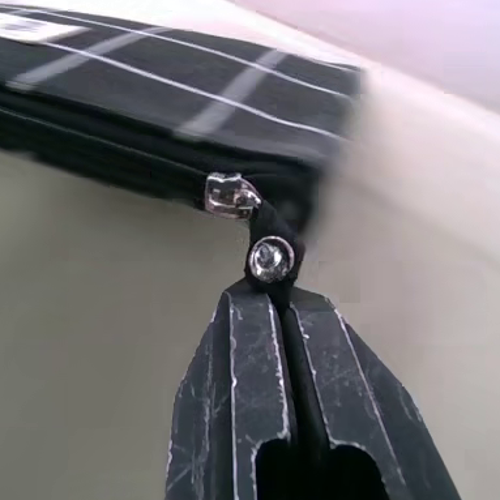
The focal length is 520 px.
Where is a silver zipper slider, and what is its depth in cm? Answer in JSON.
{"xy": [231, 197], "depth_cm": 9.5}
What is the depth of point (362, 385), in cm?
6.5
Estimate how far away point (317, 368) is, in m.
0.067
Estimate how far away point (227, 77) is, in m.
0.153
